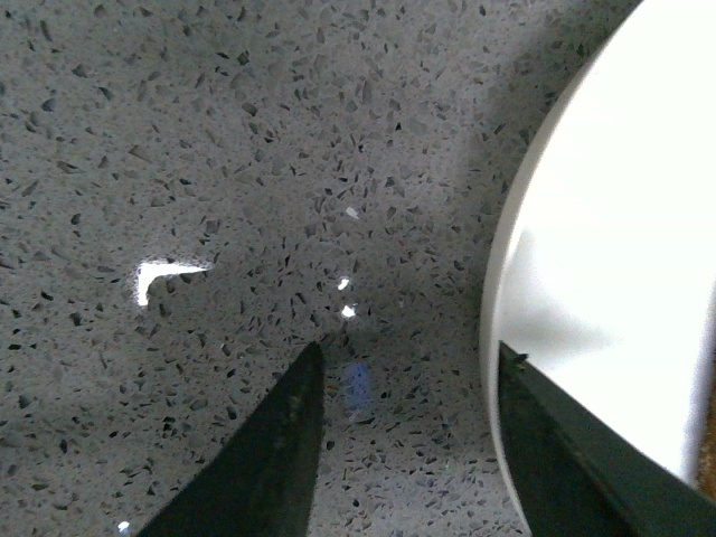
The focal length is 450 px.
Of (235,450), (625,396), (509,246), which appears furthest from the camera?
(625,396)

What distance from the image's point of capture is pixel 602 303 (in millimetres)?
108

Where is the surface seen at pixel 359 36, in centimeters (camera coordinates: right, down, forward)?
(0.0, -4.8, 9.0)

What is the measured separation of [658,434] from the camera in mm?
121

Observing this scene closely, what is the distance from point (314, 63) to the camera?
8.9 centimetres

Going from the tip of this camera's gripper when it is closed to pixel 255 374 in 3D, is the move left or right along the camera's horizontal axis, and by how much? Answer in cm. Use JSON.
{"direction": "left", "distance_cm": 3.2}

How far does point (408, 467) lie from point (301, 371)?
0.042 metres

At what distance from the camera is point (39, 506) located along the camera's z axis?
0.091 m

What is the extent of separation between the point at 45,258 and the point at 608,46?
0.114 metres

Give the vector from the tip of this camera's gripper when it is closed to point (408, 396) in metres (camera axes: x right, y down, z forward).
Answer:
(0.002, 0.010, 0.004)

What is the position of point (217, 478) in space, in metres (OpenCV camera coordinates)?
(-0.020, 0.029, 0.063)

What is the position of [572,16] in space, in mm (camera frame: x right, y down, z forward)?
(48, -58, 99)

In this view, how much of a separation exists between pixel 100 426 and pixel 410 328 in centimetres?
6.9

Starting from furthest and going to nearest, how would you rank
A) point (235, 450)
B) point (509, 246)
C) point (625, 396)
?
point (625, 396) > point (509, 246) > point (235, 450)

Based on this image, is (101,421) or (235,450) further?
(101,421)

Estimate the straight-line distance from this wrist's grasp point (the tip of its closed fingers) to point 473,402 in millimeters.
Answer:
24

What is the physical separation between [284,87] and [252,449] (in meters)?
0.067

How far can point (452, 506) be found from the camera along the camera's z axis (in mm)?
115

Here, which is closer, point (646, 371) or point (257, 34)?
point (257, 34)

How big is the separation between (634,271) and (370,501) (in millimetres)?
86

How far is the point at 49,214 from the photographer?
0.271ft

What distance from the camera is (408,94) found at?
94 millimetres

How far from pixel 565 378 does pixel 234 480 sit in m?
0.082

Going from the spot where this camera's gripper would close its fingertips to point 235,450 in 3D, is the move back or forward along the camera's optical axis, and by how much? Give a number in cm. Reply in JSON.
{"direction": "back", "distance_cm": 3.4}

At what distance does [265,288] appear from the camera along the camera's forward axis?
0.309 ft

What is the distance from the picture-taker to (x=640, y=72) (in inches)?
3.73

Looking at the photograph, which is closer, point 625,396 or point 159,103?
point 159,103
